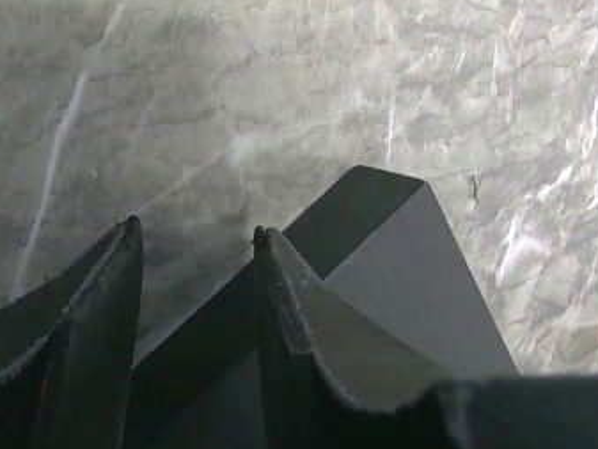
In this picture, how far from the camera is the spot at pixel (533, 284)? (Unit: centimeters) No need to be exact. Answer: 24 centimeters
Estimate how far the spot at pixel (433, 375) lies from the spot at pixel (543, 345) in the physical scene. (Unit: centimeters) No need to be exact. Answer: 18 centimeters
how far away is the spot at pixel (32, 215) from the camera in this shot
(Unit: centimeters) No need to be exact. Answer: 14 centimeters
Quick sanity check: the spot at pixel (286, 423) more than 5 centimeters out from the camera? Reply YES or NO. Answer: YES
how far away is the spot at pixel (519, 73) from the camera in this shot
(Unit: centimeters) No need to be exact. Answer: 21 centimeters
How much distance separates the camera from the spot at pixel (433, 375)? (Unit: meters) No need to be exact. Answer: 0.08 meters
